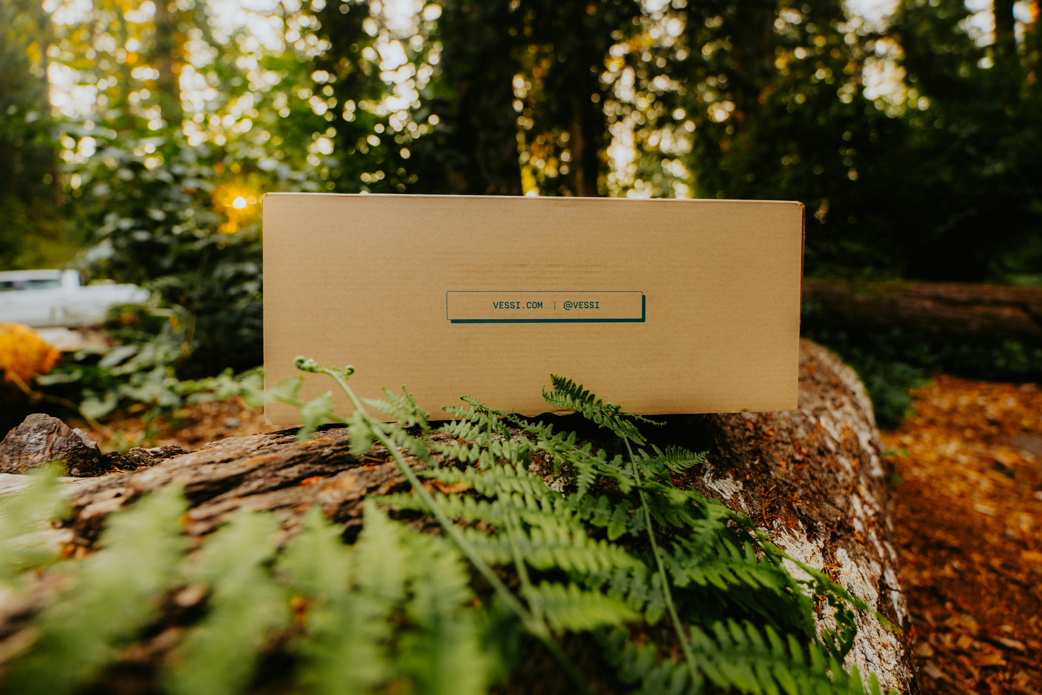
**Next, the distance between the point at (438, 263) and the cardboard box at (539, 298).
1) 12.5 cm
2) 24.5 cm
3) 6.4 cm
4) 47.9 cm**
3

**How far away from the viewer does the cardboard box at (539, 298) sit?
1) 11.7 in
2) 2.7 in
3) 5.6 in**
1

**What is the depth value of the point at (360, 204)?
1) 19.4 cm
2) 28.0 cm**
2

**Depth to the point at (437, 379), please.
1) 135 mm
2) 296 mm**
2

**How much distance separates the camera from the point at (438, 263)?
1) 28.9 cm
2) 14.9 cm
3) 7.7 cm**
1

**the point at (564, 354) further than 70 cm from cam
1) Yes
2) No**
2

